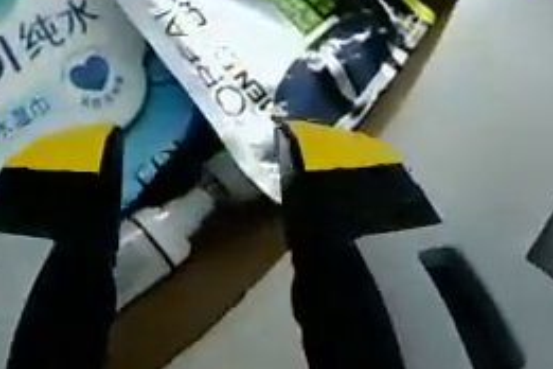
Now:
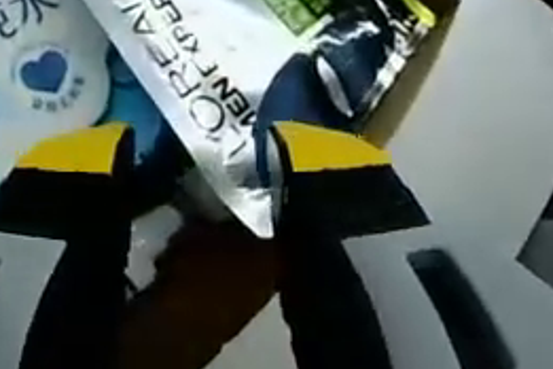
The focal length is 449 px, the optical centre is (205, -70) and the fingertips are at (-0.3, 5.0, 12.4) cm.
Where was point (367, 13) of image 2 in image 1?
[372, 14]
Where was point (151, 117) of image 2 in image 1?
[184, 107]
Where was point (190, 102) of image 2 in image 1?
[216, 92]
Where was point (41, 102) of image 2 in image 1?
[88, 99]
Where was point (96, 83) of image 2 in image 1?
[134, 82]
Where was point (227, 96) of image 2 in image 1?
[247, 86]
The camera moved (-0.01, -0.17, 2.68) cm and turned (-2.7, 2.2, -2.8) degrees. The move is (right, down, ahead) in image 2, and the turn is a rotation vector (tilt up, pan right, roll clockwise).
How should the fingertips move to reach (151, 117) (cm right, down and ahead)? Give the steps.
Match in image 1: (184, 107)
Lens distortion: large, but it mostly cancels out here
Corrected for the turn = (184, 107) rotated by (2.7, -2.2, 2.8) degrees = (159, 82)
Shift in y = 82 - 117 = -35 px
Pixels from centre = 82 - (-70) = 152 px
Depth = (focal length * move down - pixels from centre * move ahead) / shift = (449 * (-0.17) - 152 * 2.68) / (-35) = (-76.33 - 407.36) / (-35) = -483.69 / (-35) = 13.8 cm
Right of the camera ≈ -1.8 cm
Down from the camera ≈ 6.2 cm
Offset = (right, down, depth) - fingertips = (-1.8, 6.2, 13.8) - (-0.3, 5.0, 12.4) = (-1.5, 1.2, 1.4) cm
Would closing now pinch that exact spot? maybe
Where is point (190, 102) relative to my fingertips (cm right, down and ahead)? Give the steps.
Match in image 1: (216, 92)
Lens distortion: small
Corrected for the turn = (216, 92) rotated by (2.7, -2.2, 2.8) degrees = (191, 68)
Shift in y = 68 - 102 = -34 px
Pixels from centre = 68 - (-70) = 138 px
Depth = (focal length * move down - pixels from centre * move ahead) / shift = (449 * (-0.17) - 138 * 2.68) / (-34) = (-76.33 - 369.84) / (-34) = -446.17 / (-34) = 13.1 cm
Right of the camera ≈ -0.5 cm
Down from the camera ≈ 5.3 cm
Offset = (right, down, depth) - fingertips = (-0.5, 5.3, 13.1) - (-0.3, 5.0, 12.4) = (-0.2, 0.3, 0.7) cm
Would closing now pinch that exact spot? maybe
